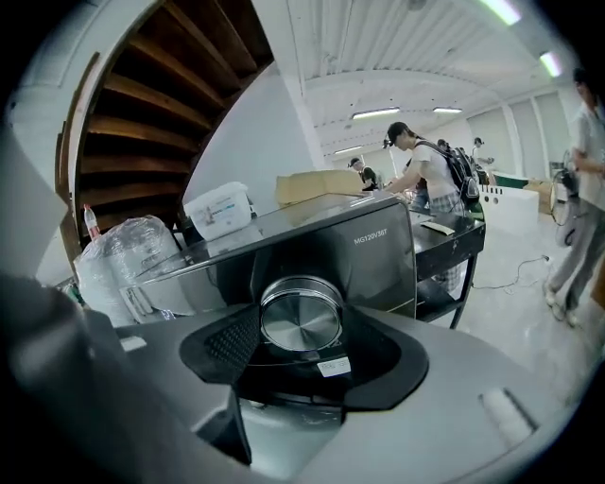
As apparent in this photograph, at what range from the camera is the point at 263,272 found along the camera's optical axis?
0.105 m

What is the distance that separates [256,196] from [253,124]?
2.629ft

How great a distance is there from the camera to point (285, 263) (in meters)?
0.102

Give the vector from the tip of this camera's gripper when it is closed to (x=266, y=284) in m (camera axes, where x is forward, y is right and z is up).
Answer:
(0.000, -0.022, 0.017)

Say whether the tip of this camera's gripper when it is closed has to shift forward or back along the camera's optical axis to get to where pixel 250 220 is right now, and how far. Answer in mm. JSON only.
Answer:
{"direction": "forward", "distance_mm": 258}

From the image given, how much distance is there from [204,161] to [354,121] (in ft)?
12.409

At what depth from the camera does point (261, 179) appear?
4.750 feet

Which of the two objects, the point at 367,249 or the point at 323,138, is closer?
the point at 367,249

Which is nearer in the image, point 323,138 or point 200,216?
point 200,216

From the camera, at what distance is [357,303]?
107 mm

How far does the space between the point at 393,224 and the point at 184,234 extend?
4.929 ft

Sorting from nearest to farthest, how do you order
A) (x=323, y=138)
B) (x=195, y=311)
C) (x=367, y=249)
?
(x=367, y=249) → (x=195, y=311) → (x=323, y=138)

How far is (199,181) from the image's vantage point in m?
1.422

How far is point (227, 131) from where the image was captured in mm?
1256

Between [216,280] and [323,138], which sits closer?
[216,280]

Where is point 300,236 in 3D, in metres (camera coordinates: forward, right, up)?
(0.099, -0.002, 0.001)

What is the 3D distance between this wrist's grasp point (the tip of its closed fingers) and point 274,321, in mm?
21

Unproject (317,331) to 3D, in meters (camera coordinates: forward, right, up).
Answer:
(0.093, 0.010, -0.069)

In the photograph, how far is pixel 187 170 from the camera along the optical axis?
1.305 m

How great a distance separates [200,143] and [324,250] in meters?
1.993

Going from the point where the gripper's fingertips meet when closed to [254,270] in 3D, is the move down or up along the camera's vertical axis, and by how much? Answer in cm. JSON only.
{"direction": "up", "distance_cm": 2.8}

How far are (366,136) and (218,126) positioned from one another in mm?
4651

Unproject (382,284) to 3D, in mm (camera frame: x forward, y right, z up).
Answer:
(104, 64, -37)

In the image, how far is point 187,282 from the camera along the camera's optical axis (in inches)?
4.46

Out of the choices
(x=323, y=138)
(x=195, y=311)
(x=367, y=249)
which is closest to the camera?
(x=367, y=249)

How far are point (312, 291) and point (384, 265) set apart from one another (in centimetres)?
5.9

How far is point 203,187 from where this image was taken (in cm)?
144.9
